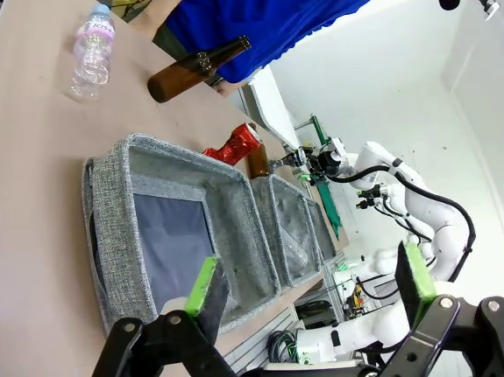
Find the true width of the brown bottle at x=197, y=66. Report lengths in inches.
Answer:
2.0 in
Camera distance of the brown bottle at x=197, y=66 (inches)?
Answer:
19.7 in
